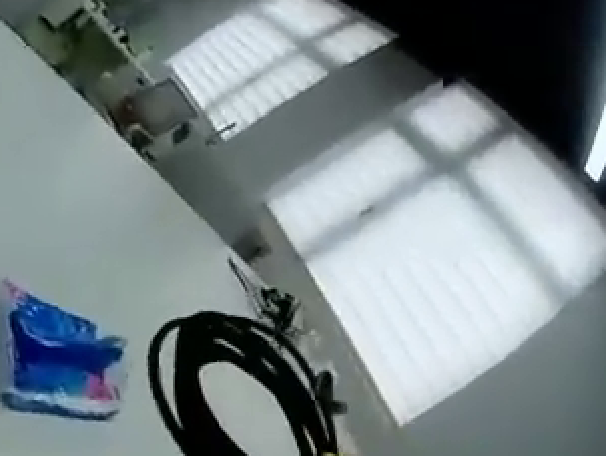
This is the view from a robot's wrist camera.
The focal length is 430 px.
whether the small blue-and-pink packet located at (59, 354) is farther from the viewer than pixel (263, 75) No.
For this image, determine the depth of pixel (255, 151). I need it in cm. 309.1
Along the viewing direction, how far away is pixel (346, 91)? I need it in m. 3.155
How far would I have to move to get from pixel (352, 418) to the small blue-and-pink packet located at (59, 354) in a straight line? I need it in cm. 196.4
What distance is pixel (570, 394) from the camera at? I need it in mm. 1758
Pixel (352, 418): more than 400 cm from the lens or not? No.
